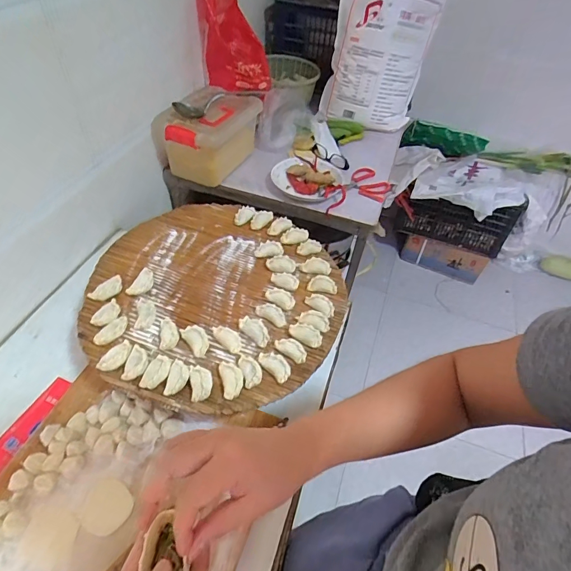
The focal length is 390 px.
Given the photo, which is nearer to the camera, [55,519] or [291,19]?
[55,519]

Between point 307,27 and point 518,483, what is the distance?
5.624 ft

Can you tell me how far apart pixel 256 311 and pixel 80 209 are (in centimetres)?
56.6

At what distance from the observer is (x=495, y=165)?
171.6 centimetres

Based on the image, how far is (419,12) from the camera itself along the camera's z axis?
109.7cm

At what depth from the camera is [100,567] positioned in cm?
50.4

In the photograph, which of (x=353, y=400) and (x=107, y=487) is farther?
(x=107, y=487)

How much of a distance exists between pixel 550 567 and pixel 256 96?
1199 mm

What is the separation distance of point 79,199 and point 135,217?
14.4cm

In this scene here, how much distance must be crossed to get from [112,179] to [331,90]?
799 millimetres

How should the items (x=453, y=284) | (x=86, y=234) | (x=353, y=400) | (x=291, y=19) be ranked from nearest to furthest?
(x=353, y=400)
(x=86, y=234)
(x=291, y=19)
(x=453, y=284)

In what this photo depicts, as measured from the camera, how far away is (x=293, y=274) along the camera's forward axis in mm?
744

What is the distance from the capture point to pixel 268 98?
3.751 feet

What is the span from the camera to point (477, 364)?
388 millimetres

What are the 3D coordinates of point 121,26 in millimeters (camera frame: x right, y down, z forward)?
(-410, -648, 963)

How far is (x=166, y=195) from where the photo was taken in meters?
1.138

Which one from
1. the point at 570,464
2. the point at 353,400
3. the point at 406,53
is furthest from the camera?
the point at 406,53

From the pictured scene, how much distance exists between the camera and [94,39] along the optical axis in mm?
978

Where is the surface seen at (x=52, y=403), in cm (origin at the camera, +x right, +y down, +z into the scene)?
(-39.9, 20.3, 66.1)

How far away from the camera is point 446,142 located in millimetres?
1734

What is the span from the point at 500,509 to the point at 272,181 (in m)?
0.919

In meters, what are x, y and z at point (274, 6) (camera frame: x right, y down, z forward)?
(-0.047, -1.139, 1.575)

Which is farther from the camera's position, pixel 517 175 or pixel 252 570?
pixel 517 175
